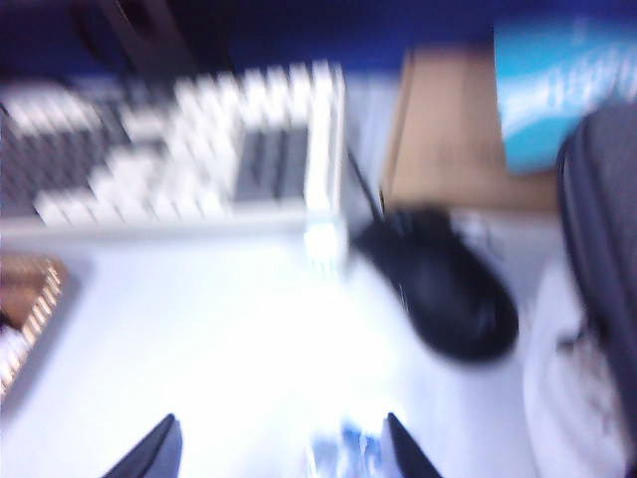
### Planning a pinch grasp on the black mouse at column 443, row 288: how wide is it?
0.055 m

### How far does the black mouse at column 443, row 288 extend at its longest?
0.113 m

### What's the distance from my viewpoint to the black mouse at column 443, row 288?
0.266 m

